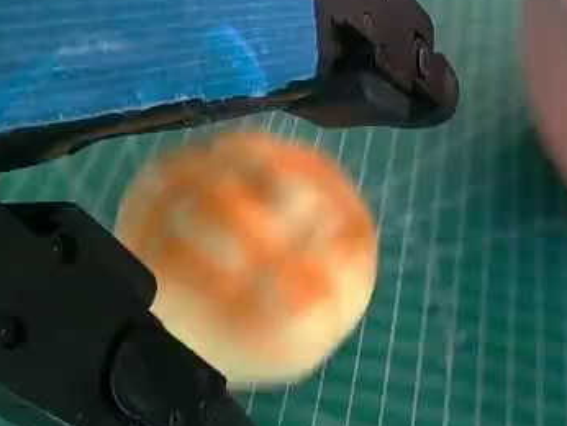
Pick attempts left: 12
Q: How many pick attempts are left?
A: 12 pick attempts
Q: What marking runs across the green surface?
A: Pale grid lines
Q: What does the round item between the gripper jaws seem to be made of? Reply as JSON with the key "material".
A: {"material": "bread or something made to look like it"}
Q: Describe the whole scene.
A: A blurry, round, bun-like item with orange-brown patches on a cream base sits between the dark jaws of a gripper. Below it is a green mat with pale lines, and a blue panel covers part of the upper jaw. A blurry pinkish shape shows at the right edge.
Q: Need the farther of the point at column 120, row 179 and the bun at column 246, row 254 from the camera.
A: The point at column 120, row 179.
